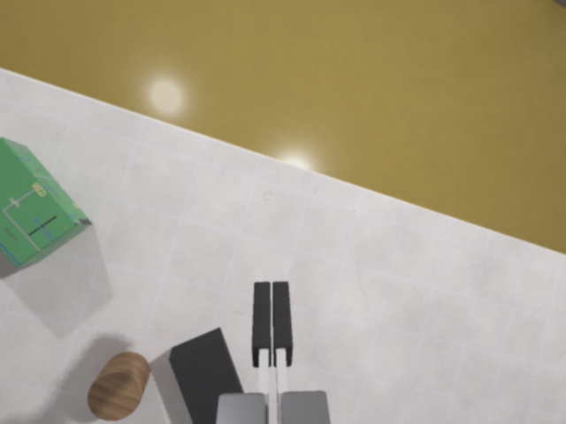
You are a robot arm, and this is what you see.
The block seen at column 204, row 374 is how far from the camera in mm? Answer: 212
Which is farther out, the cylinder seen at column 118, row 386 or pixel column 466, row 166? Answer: pixel column 466, row 166
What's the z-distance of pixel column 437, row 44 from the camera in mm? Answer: 1190
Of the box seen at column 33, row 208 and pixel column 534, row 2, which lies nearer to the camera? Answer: box seen at column 33, row 208
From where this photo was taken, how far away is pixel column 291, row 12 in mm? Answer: 1064
